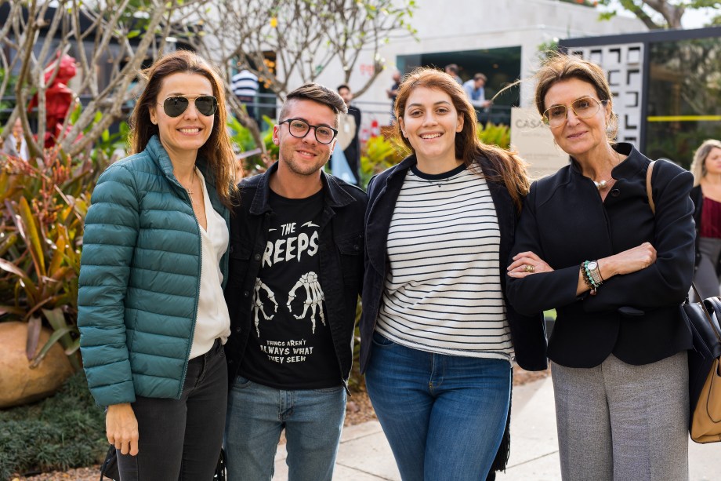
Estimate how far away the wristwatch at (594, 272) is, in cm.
269.3
